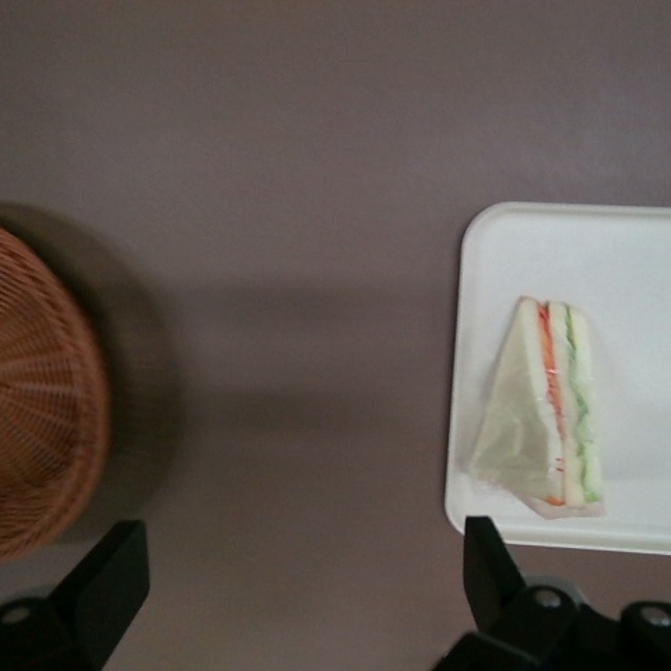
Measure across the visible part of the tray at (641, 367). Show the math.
Real size ≈ 26.9 cm
Opposite edges: (633, 551), (648, 209)
Size in the image = √((648 − 633)² + (551 − 209)²) = 342 px
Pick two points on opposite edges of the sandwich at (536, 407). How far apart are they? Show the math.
Real size ≈ 8.1 cm
Opposite edges: (486, 411), (592, 404)
Size in the image = √((592 − 486)² + (411 − 404)²) = 106 px
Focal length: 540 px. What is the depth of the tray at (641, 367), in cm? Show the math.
Distance from the camera = focal length × real size ÷ size in the image = 540 × 26.9 ÷ 342 = 42.5 cm
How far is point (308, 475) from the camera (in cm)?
45.0
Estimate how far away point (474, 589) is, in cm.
13.4
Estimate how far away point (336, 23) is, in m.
0.374
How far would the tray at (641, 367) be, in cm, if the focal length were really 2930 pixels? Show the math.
Distance from the camera = focal length × real size ÷ size in the image = 2930 × 26.9 ÷ 342 = 230.5 cm
